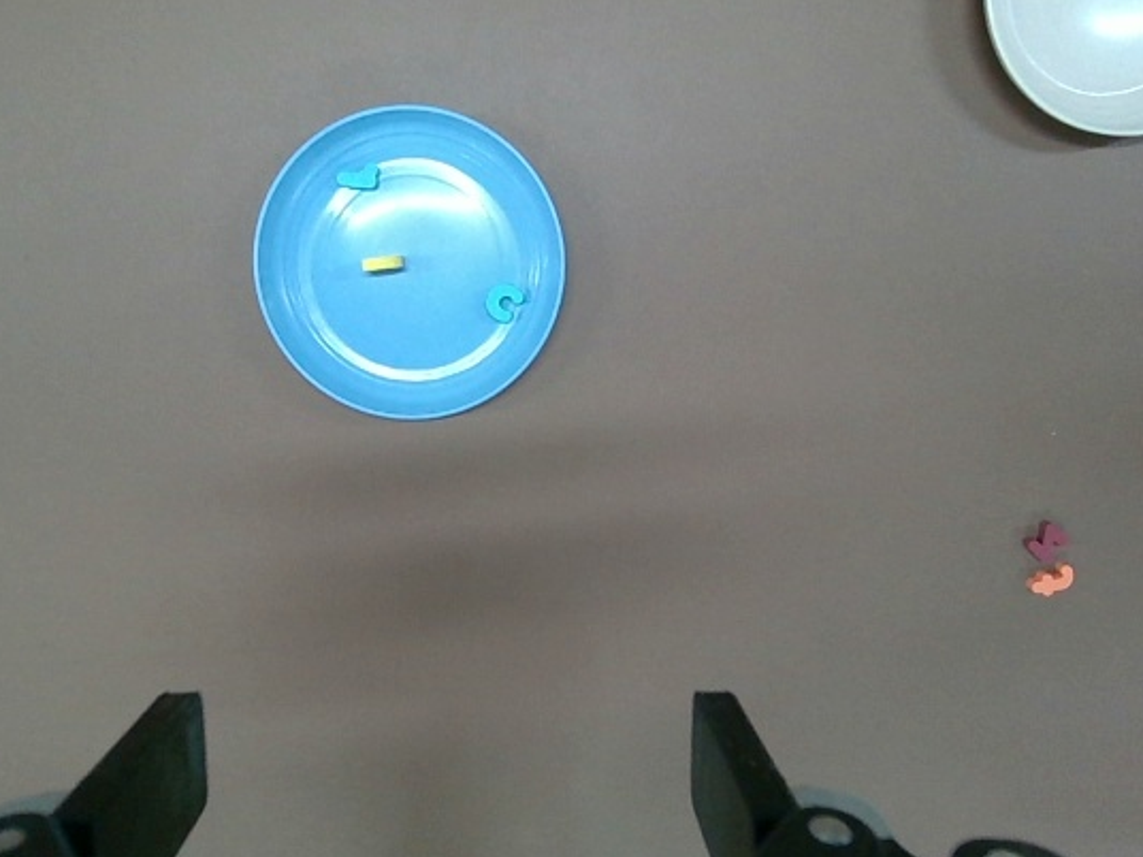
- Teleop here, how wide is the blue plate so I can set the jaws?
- 19.7 cm
